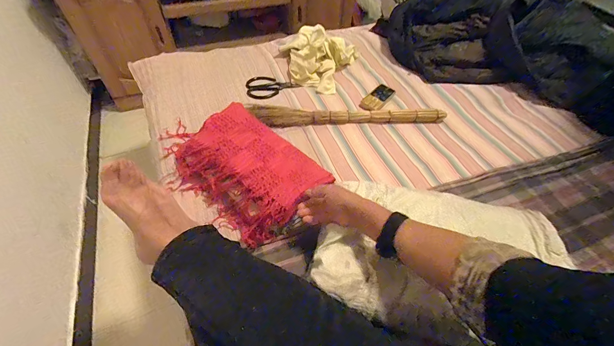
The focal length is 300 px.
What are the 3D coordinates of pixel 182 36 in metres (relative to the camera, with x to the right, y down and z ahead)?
(-0.612, -0.668, 1.462)

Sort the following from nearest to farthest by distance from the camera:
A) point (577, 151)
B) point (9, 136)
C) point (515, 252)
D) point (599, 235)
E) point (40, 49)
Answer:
1. point (515, 252)
2. point (599, 235)
3. point (577, 151)
4. point (9, 136)
5. point (40, 49)

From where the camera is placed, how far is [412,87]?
36.35 inches

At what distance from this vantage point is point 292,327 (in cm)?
46.7

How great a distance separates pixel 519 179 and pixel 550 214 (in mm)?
100

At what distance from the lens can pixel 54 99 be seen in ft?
4.138

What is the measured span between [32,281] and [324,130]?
2.890 feet

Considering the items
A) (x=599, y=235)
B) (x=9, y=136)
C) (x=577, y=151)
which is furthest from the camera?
(x=9, y=136)

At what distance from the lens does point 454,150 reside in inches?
30.93

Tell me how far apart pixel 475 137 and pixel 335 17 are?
1.028 meters

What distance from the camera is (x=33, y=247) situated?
0.837m

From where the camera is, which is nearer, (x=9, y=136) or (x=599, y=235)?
(x=599, y=235)

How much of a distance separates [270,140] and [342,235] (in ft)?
1.008

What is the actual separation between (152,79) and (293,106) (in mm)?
477

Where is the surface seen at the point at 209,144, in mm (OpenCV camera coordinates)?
(-233, -69, 709)

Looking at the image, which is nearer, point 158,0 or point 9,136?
point 9,136

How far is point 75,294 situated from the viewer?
0.922 meters

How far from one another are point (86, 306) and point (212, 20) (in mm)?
1303

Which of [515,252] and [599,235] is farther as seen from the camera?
[599,235]

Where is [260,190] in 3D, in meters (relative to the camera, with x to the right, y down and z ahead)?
(-0.098, 0.036, 0.629)

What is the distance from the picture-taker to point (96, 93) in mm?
1483

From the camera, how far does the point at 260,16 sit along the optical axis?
1485mm

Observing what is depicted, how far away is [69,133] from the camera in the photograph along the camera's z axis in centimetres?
128.1
